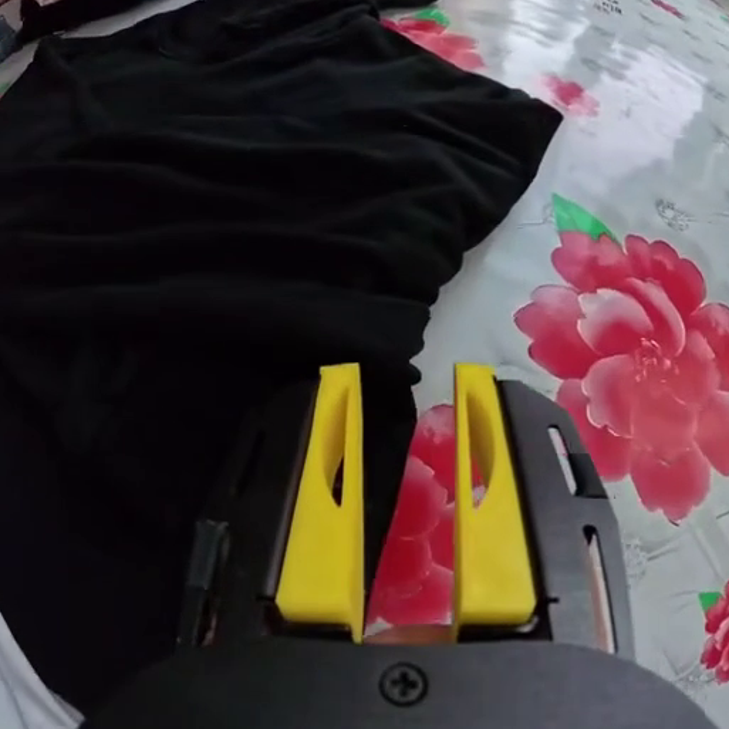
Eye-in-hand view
Prompt: how far away is the surface at 677,371 from the camera in this shot
Use cm.
Response: 22.8

Prompt: how far away is the surface at 655,255 from the camera in this shot
Use cm.
Response: 26.2

Prompt: how far away is the surface at 668,670 from the camera in this shot
Use cm.
Response: 15.9

Prompt: how far away is the surface at 688,292 from the camera in this shot
Use cm.
Response: 25.1

